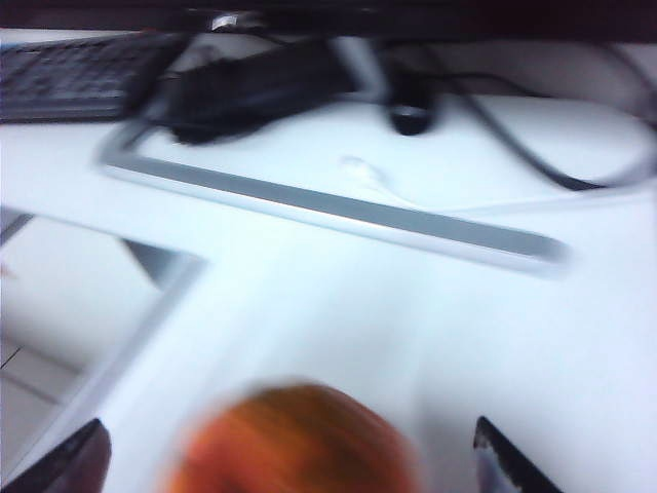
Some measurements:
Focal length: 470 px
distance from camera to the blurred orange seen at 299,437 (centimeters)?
~11.1 cm
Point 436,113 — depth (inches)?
~12.7 in
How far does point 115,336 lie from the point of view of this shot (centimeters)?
~22.9 cm
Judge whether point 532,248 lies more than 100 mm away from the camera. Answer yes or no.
yes
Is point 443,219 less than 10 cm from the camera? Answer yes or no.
no
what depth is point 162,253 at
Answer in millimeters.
~267 mm
